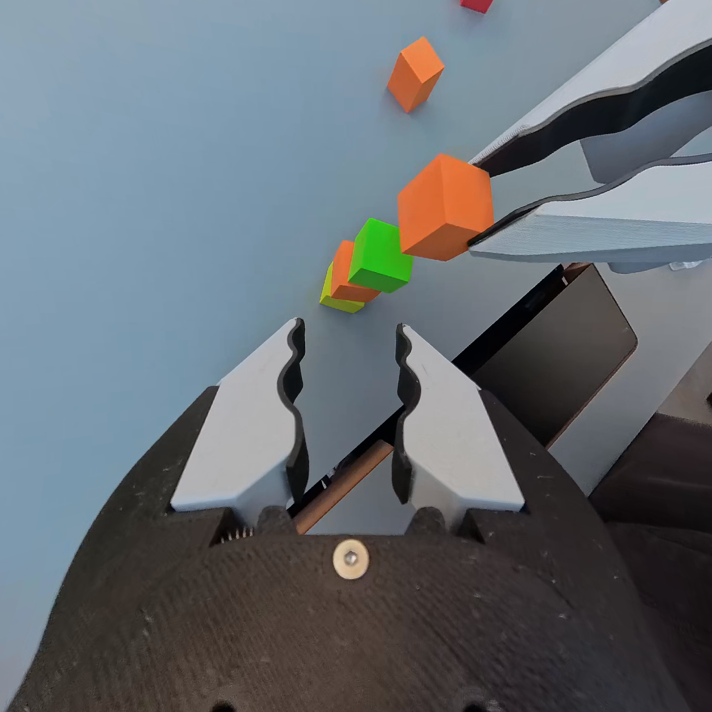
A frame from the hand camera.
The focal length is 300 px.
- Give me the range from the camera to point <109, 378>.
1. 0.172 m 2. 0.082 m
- 1. 0.172 m
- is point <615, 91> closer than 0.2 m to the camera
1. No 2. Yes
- 2. Yes
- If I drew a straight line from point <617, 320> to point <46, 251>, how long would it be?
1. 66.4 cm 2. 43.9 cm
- 2. 43.9 cm
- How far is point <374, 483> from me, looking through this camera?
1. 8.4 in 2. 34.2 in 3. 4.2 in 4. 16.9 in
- 1. 8.4 in
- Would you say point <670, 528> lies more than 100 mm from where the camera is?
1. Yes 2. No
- 1. Yes
